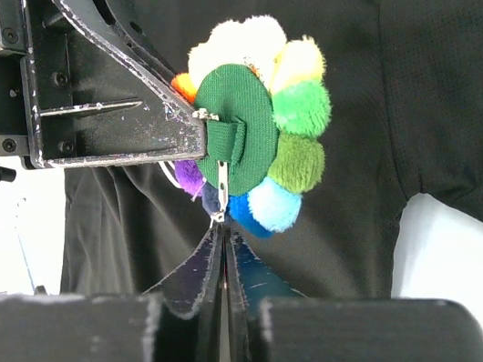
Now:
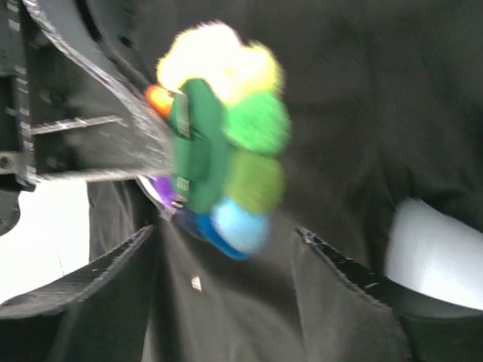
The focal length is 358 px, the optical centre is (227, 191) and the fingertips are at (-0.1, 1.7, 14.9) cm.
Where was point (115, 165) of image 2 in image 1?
[133, 148]
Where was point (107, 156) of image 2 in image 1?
[124, 140]
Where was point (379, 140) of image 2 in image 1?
[391, 138]
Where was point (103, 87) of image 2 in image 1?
[124, 70]
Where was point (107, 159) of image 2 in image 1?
[124, 143]
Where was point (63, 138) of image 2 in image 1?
[72, 122]
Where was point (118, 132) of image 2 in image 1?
[139, 116]
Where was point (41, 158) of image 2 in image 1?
[49, 142]
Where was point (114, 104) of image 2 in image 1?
[136, 87]
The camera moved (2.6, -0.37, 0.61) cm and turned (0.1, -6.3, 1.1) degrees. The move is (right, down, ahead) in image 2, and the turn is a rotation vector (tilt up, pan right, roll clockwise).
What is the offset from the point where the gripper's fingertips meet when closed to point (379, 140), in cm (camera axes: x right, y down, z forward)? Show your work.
In image 1: (391, 138)
Lens distortion: small
Corrected for the turn = (391, 138) rotated by (-0.1, 6.3, -1.1) degrees = (440, 132)
Parallax in x = 440 - 379 = 61 px
Pixels from centre = 440 - 227 = 213 px
Depth = (focal length * move right - pixels from centre * move ahead) / parallax = (358 * 2.6 - 213 * 0.61) / 61 = (930.8 - 129.93) / 61 = 800.87 / 61 = 13.1 cm
Right of the camera = (x - centre x) * depth / focal length = (379 - 227) * 13.1 / 358 = 5.6 cm
Down from the camera = (y - centre y) * depth / focal length = (140 - 191) * 13.1 / 358 = -1.9 cm
From the fingertips = (right, down, depth) - fingertips = (5.6, -1.9, 13.1) - (-0.1, 1.7, 14.9) = (5.7, -3.6, -1.8) cm
Between the fingers? no
